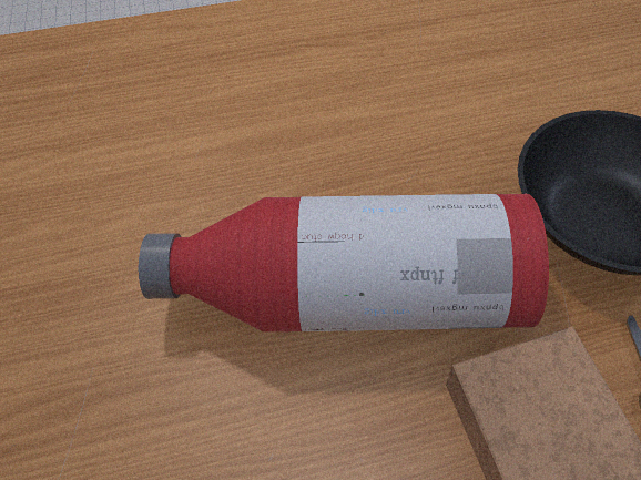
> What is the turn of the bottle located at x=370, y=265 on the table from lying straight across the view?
1°
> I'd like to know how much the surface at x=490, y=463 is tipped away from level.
89°
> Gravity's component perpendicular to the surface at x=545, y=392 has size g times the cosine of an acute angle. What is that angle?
0°
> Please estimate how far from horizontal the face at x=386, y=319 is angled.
86°
